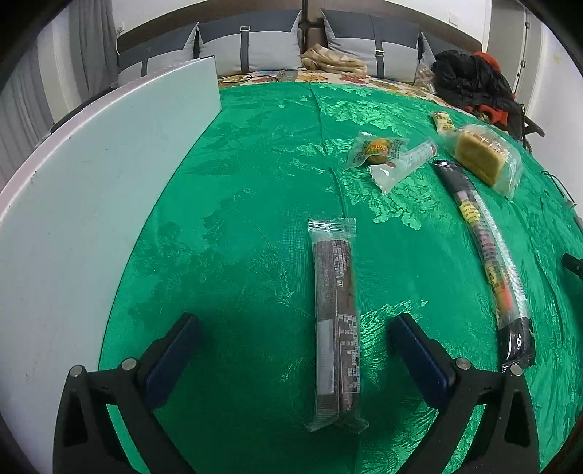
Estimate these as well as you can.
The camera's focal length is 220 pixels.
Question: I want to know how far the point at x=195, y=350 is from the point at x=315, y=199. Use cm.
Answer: 13.2 cm

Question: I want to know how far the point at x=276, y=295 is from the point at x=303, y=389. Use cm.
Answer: 5.3 cm

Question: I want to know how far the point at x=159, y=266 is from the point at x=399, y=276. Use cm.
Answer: 15.8 cm

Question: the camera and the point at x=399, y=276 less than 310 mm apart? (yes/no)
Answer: yes

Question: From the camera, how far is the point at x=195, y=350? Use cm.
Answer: 9.8 cm

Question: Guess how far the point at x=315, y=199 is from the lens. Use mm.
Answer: 169 mm

